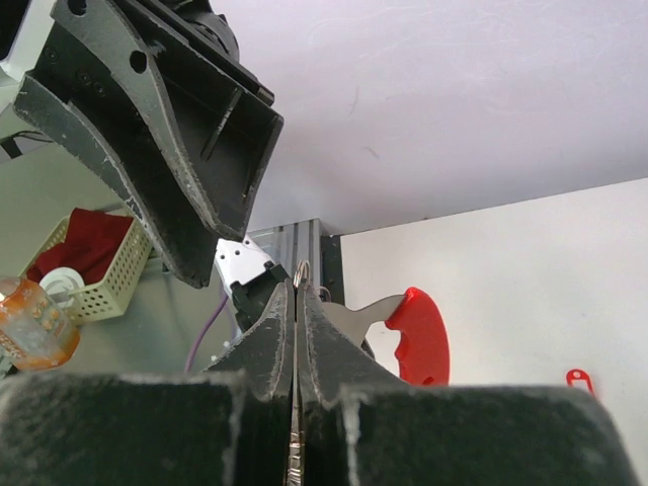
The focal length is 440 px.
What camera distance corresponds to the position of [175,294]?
2.487 feet

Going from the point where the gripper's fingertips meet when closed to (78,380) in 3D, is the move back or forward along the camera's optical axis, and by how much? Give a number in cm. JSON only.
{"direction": "back", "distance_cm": 11.6}

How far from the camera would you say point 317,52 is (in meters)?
0.650

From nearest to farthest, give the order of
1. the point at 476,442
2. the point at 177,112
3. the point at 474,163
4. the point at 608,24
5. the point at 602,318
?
the point at 476,442 → the point at 177,112 → the point at 602,318 → the point at 608,24 → the point at 474,163

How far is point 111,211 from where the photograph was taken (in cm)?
93.5

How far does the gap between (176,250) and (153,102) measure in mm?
56

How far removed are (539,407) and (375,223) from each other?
32.15 inches

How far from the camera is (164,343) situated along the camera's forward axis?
2.195 ft

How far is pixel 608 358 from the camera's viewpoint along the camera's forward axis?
1.639ft

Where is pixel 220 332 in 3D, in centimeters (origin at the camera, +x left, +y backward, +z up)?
(15.9, -66.0, -13.7)

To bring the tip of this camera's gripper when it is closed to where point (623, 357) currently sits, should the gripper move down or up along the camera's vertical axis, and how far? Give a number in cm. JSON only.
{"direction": "down", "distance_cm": 11.0}

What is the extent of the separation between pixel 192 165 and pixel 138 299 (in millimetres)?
692

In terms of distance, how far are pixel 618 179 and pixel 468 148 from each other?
282 millimetres

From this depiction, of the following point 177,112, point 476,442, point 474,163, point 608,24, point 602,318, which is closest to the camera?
point 476,442

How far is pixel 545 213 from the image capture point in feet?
2.329

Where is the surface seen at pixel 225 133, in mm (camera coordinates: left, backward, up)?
(42, -183, 47)

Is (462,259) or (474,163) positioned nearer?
(462,259)

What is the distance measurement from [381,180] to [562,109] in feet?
1.004

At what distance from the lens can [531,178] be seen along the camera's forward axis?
79.0 centimetres

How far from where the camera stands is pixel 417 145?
2.451 ft

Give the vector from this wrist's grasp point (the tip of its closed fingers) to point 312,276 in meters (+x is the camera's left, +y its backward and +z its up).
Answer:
(0.010, -0.550, -0.037)

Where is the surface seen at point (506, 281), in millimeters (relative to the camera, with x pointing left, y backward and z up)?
(-252, -617, -54)

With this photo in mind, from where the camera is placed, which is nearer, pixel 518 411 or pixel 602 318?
pixel 518 411

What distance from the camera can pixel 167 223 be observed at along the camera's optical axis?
0.162 metres

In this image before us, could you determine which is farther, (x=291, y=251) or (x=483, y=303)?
(x=291, y=251)

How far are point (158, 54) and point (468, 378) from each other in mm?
480

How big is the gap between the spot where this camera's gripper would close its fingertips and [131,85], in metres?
0.100
